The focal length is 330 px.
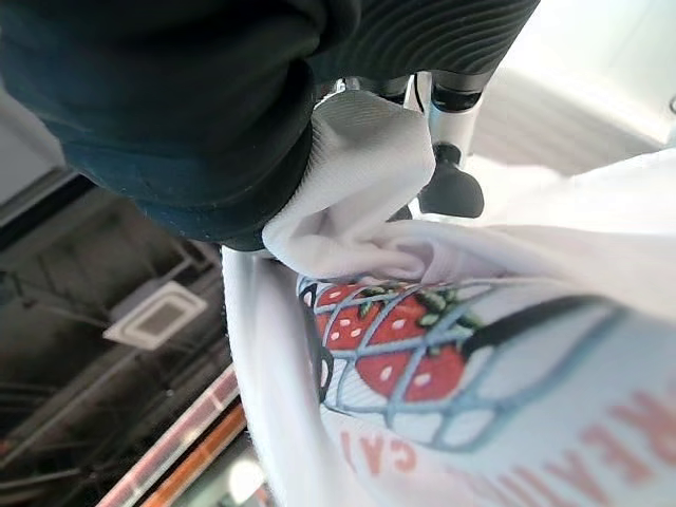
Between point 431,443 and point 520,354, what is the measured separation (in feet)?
0.097

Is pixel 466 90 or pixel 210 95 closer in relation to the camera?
pixel 210 95

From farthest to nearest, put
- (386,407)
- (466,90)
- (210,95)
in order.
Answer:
(466,90)
(386,407)
(210,95)

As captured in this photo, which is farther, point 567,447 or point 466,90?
point 466,90

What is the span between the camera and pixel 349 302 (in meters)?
0.086

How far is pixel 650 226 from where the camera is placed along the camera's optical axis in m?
0.170

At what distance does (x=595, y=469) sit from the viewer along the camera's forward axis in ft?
0.217

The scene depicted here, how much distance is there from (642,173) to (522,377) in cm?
19.4

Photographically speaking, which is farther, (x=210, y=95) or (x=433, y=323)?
(x=433, y=323)

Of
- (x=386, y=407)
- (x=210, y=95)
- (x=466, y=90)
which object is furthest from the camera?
(x=466, y=90)

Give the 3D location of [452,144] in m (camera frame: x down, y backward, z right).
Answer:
(-0.053, -0.141, 0.054)

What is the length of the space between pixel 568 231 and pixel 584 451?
68mm

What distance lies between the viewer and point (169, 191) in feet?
0.207

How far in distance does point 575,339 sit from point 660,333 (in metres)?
0.014

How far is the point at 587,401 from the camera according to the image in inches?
2.72

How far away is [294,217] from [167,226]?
0.087 ft

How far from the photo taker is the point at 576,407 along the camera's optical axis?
7.0 cm

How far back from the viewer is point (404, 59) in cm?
9.3

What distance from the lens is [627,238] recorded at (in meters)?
0.108

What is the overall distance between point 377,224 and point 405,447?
0.186 ft

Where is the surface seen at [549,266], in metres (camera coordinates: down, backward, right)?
(-0.001, -0.088, 0.059)

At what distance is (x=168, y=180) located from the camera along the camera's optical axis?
0.200 feet

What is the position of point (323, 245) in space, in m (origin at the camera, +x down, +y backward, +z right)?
(-0.006, -0.083, 0.000)
